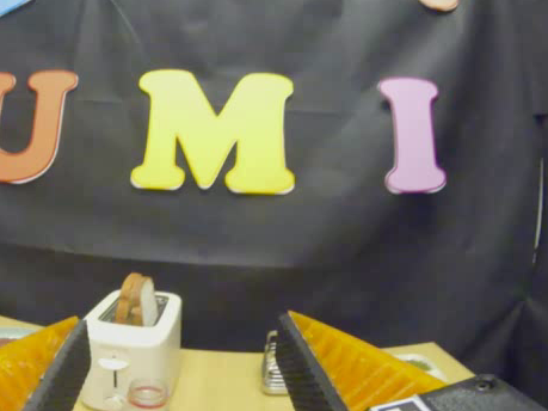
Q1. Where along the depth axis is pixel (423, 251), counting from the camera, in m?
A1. Approx. 0.858 m.

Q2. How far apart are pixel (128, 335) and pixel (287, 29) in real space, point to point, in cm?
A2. Approx. 81.6 cm.

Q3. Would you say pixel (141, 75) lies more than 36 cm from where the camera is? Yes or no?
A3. Yes.

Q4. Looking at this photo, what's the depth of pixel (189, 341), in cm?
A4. Approx. 79.3 cm.

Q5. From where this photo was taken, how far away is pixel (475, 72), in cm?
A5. Approx. 87.3 cm.

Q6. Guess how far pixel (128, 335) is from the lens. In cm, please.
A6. Approx. 45.2 cm.

